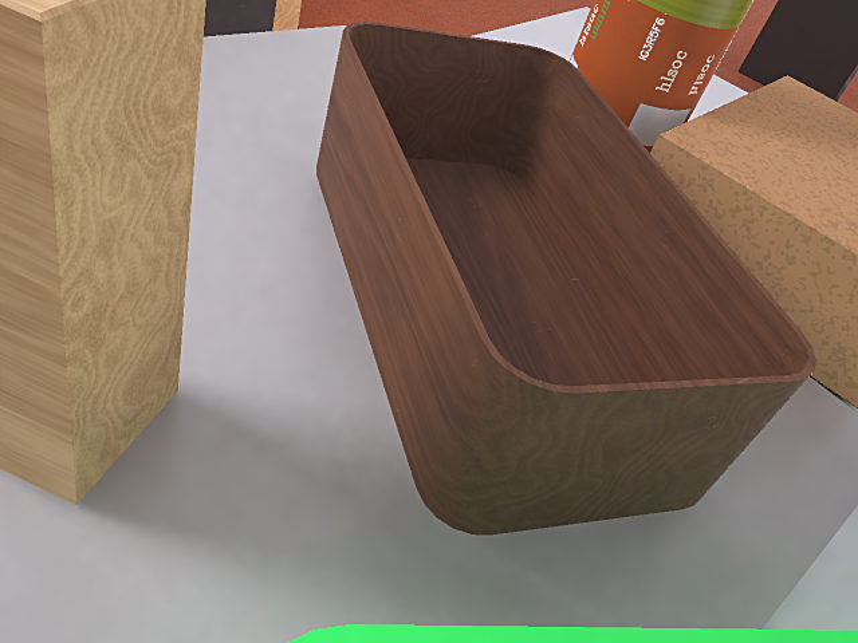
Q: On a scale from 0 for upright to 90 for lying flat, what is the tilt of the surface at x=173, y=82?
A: 0°
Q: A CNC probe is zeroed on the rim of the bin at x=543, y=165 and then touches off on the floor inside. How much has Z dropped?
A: 2 inches
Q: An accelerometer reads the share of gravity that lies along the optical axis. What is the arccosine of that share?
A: 49°
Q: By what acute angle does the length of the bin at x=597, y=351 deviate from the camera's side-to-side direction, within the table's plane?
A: 73°
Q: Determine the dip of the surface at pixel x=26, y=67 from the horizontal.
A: 90°
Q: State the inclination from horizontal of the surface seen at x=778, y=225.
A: 90°
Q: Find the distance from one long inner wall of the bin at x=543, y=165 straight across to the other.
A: 4 inches
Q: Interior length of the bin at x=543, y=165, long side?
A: 7 inches
